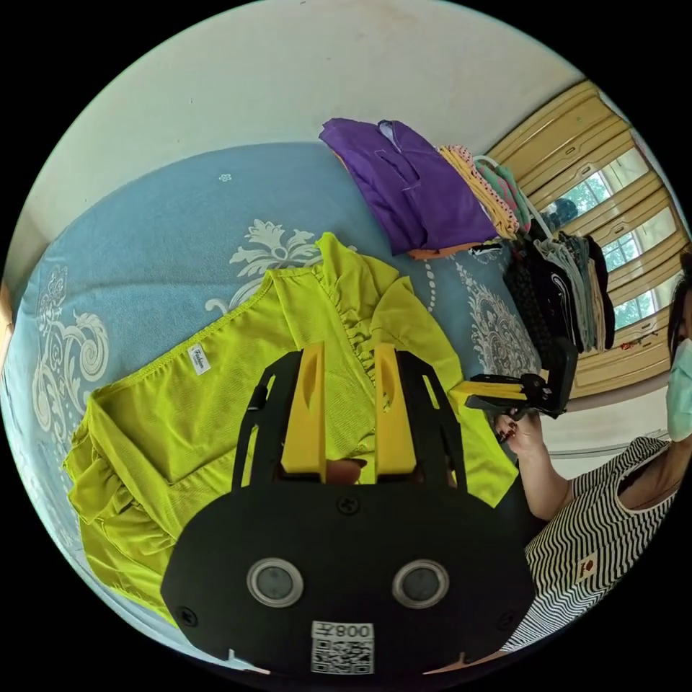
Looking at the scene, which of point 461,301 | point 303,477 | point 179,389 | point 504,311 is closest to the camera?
point 303,477

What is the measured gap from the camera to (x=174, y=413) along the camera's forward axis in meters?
0.180

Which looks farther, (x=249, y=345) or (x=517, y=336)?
(x=517, y=336)

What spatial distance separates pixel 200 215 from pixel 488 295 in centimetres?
74.5

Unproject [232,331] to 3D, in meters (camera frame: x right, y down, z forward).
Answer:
(-0.149, -0.027, 0.232)

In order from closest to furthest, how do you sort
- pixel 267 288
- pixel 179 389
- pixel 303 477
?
pixel 303 477 → pixel 179 389 → pixel 267 288

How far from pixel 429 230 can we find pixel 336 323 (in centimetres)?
25.5

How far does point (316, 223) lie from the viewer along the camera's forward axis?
328 millimetres

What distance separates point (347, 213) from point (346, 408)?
376 mm

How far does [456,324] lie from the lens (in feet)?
1.372

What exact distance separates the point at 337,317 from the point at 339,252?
104 millimetres

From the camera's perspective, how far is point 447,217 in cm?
34.9

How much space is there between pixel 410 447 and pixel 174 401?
0.258m

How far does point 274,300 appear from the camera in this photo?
0.869 feet

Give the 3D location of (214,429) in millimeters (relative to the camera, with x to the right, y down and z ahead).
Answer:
(-159, 90, 198)

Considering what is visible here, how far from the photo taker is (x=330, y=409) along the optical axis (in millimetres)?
257

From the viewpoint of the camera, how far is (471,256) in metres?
0.549

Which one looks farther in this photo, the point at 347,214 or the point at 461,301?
the point at 461,301

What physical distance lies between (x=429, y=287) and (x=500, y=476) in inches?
19.26

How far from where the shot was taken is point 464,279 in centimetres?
48.3

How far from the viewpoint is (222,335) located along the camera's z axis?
0.744 ft

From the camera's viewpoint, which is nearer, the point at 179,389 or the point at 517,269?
the point at 179,389

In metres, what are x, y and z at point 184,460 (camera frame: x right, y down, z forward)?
(-0.196, 0.127, 0.171)
